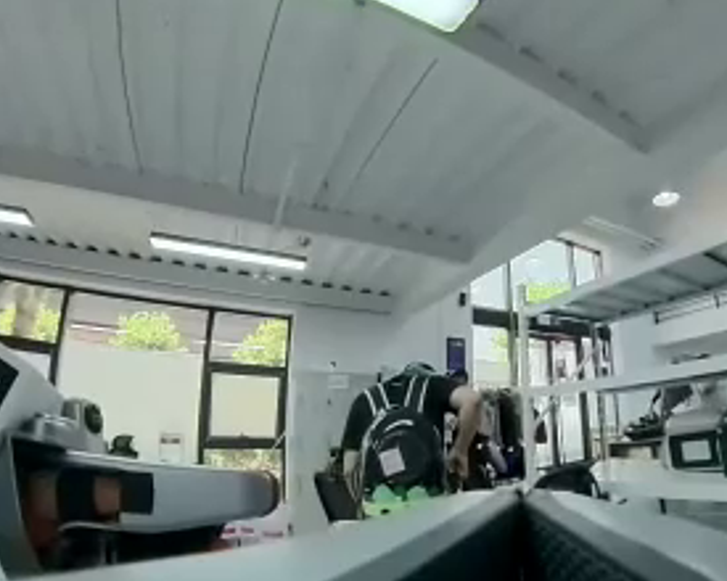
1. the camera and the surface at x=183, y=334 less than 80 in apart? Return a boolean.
false
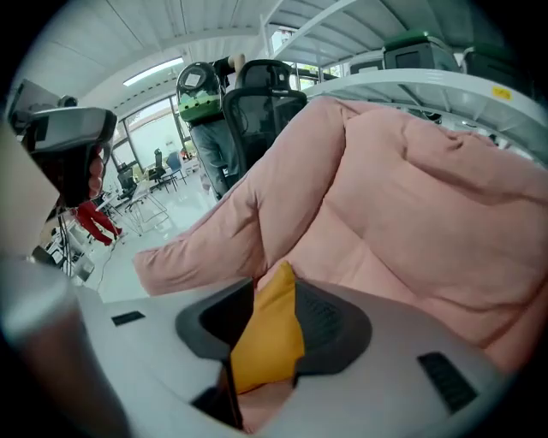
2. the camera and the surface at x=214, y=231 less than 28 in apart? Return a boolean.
true
